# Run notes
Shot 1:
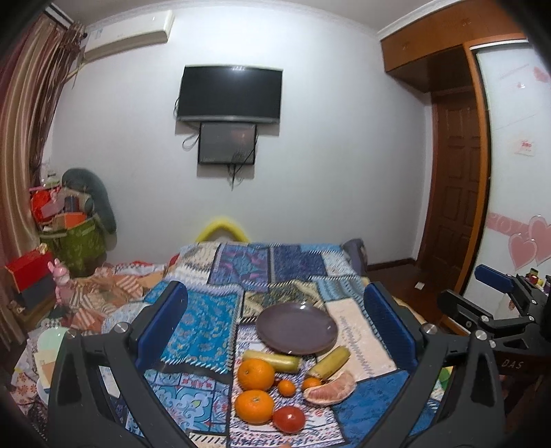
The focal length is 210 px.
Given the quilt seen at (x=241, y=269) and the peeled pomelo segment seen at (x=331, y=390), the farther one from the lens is the quilt.
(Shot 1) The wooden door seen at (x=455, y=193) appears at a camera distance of 1.51 meters.
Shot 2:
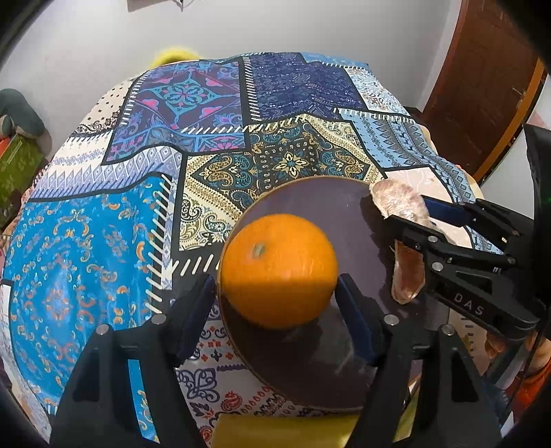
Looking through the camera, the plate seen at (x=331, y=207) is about 0.18 meters away.
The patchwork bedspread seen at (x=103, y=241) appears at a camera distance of 0.15 meters.
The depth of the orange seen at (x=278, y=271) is 0.10 meters.
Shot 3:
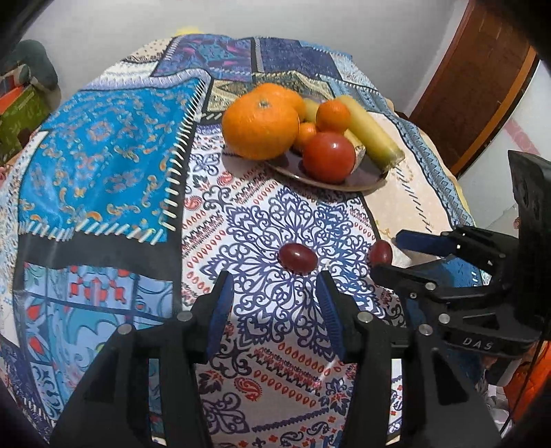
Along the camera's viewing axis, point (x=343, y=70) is 0.42 meters out.
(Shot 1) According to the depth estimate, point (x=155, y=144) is 1.26 meters from the camera.
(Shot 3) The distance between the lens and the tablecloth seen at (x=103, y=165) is 0.15 meters.
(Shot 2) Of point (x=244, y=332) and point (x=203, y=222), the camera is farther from point (x=203, y=222).
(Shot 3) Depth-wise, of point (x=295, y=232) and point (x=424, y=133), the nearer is point (x=295, y=232).
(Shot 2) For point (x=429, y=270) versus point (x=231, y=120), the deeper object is point (x=231, y=120).
